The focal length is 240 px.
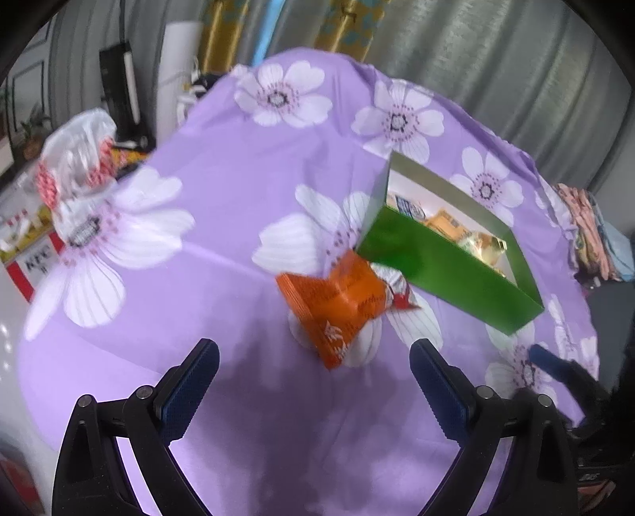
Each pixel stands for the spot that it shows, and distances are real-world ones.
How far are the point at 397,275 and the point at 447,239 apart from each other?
0.202 ft

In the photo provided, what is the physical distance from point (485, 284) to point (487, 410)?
22.3 cm

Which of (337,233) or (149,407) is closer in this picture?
(149,407)

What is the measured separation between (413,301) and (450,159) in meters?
0.48

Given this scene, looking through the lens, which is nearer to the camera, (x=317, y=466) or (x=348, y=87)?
(x=317, y=466)

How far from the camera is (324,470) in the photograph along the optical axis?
0.408 feet

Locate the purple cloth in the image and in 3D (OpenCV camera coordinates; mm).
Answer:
(222, 223), at (-95, -49, 235)

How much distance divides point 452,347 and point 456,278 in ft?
0.25

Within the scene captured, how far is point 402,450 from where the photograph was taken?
0.478ft

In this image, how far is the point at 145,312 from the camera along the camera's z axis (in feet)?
0.51

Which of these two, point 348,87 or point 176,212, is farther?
point 348,87

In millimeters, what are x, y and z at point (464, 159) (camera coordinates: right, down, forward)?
(387, -288, 498)

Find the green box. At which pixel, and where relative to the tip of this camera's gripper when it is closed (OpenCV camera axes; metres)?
(443,269), offset (0.138, -0.037, 0.105)

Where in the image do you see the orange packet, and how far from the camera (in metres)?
(336,310), 0.172 metres

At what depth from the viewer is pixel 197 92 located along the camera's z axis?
43.9cm

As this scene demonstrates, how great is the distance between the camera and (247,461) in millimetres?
116

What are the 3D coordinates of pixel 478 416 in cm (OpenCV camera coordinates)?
(5.2, 4.6, 5.4)

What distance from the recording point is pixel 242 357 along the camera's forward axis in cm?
16.3

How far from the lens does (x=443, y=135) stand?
19.00 inches

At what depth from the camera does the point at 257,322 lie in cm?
18.5
